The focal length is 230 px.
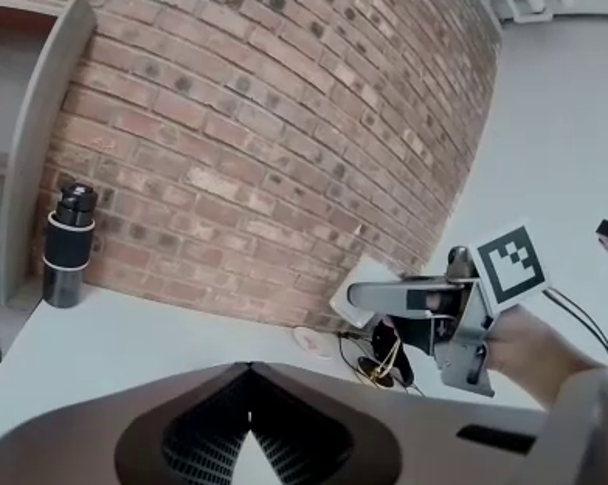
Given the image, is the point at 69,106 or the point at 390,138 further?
the point at 390,138

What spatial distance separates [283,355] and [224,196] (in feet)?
1.514

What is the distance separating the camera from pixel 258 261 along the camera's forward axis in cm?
63.8

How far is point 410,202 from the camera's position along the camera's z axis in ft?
2.884

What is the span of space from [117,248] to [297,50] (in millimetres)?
648

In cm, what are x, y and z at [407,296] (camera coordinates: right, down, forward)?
(9.7, 4.9, 21.6)

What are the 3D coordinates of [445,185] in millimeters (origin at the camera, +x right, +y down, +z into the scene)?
(617, -245, 974)

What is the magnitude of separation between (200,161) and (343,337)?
2.710 feet

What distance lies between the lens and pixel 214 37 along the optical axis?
0.391 meters

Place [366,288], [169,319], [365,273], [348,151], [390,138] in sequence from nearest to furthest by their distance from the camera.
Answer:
[366,288], [365,273], [169,319], [348,151], [390,138]

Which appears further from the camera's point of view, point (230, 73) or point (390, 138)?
point (390, 138)

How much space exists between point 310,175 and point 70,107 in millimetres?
589

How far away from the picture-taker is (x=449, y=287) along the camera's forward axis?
20.3 centimetres

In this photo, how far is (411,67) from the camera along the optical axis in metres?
0.682

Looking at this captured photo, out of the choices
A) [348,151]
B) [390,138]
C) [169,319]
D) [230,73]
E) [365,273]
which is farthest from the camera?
[390,138]

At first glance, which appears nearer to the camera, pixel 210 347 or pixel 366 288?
pixel 366 288

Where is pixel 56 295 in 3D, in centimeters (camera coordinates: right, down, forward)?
(-47.1, 10.2, 28.9)

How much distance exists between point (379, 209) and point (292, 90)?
470mm

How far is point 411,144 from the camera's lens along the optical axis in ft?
2.582

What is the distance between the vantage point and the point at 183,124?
16.80 inches

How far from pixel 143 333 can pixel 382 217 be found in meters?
0.796

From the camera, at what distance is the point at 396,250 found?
3.068 feet

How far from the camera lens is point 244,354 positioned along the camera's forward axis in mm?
539
